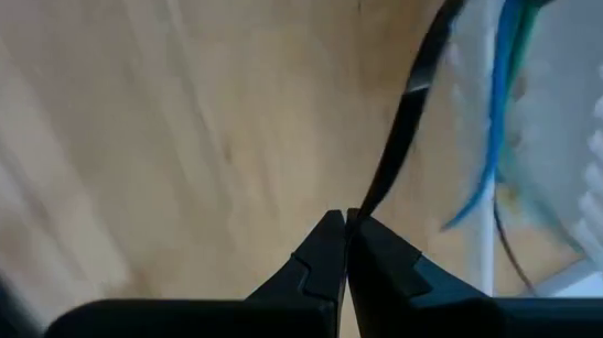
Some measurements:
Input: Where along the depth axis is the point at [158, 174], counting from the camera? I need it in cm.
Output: Depth: 17.4 centimeters.
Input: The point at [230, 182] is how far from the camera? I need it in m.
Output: I'd estimate 0.171 meters.
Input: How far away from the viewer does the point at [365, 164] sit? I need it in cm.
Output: 15.5 centimeters from the camera.
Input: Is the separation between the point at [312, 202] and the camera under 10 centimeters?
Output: No.
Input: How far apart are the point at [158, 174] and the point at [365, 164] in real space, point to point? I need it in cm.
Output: Somewhere around 9.8 centimeters.
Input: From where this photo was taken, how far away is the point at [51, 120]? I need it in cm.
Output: 16.5 centimeters from the camera.
